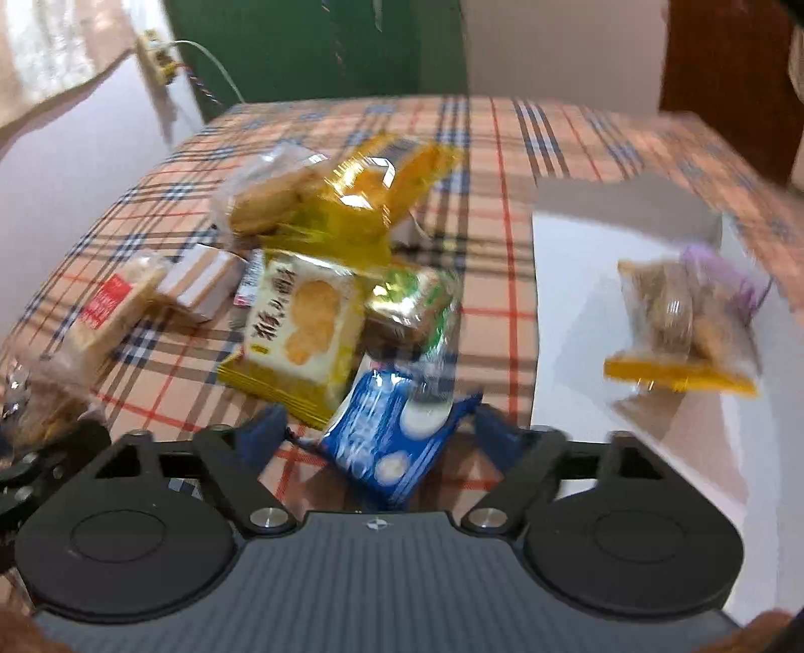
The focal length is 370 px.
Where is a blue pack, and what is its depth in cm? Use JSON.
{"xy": [386, 434], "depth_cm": 13.0}
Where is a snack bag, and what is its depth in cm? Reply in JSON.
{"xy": [305, 318], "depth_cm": 17.0}
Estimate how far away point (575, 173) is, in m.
0.293
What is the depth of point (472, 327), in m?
0.196
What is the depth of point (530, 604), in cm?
3.5
